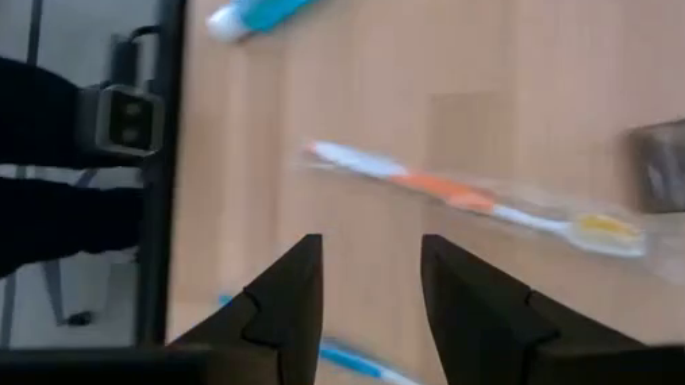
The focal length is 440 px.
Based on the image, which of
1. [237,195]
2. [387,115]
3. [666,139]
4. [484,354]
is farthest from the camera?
[237,195]

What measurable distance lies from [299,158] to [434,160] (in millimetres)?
88

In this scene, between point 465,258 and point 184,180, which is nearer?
point 465,258

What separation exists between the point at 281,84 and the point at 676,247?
0.234 meters

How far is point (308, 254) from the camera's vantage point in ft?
0.296

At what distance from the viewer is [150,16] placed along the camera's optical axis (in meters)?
0.349

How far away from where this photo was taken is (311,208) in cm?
27.7

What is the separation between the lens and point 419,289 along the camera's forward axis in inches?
9.66

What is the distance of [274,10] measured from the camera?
0.930ft

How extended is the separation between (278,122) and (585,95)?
17.9cm

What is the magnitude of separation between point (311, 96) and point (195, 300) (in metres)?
0.166

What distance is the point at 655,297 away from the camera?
7.87 inches

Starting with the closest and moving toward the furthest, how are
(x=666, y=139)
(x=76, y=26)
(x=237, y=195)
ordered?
(x=666, y=139)
(x=237, y=195)
(x=76, y=26)

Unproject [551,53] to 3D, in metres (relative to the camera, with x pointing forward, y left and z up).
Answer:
(0.223, -0.107, 0.071)

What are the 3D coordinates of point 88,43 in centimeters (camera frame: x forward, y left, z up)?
(161.8, 96.2, 56.3)

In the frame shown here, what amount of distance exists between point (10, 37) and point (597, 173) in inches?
92.45

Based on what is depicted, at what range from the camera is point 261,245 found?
292 mm

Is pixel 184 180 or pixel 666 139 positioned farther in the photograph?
pixel 184 180

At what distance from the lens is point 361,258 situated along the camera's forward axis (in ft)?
0.856

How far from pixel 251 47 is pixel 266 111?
0.049 meters

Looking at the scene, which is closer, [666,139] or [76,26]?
[666,139]

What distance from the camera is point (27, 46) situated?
69.90 inches

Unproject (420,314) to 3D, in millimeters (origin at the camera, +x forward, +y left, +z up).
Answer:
(244, -43, -67)
